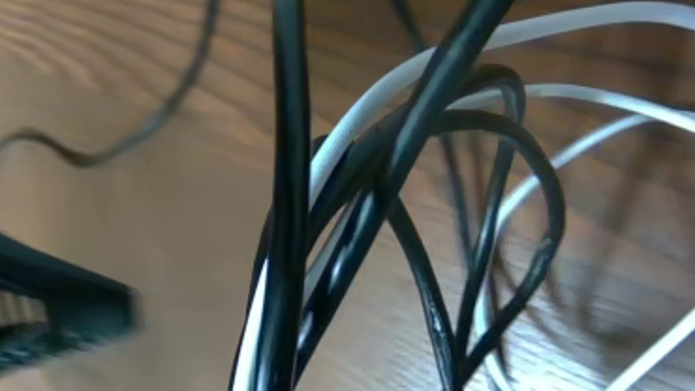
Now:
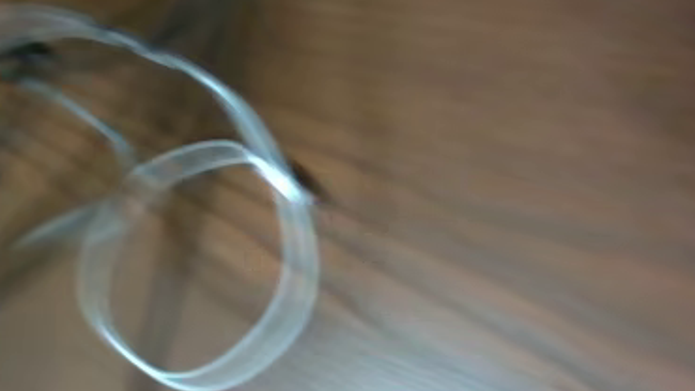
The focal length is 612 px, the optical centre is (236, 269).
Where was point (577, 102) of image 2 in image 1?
out of view
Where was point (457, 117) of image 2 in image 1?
out of view
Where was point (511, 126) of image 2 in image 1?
out of view
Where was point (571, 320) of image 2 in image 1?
out of view
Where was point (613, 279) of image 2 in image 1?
out of view
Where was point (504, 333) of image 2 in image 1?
out of view
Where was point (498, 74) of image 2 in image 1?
out of view
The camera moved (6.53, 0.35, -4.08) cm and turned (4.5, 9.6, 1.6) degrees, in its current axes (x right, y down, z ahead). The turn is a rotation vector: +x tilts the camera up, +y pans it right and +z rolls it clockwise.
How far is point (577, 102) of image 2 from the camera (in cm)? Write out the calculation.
In image 1: out of view, so can't triangulate
Depth ≈ 18.3 cm
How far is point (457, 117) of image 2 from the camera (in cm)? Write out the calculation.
In image 1: out of view, so can't triangulate
Depth ≈ 20.4 cm
